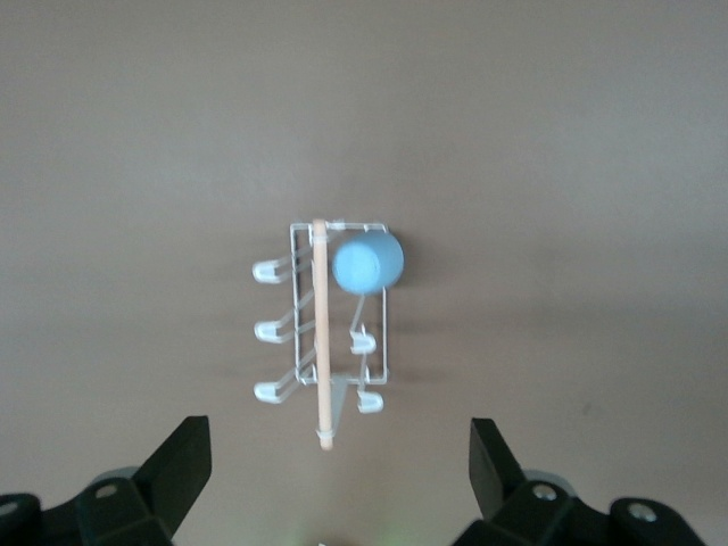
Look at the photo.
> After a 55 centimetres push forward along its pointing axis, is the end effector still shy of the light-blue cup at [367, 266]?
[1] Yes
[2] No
2
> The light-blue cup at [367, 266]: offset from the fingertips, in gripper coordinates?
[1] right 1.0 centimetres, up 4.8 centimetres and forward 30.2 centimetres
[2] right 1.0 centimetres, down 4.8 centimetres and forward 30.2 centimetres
1
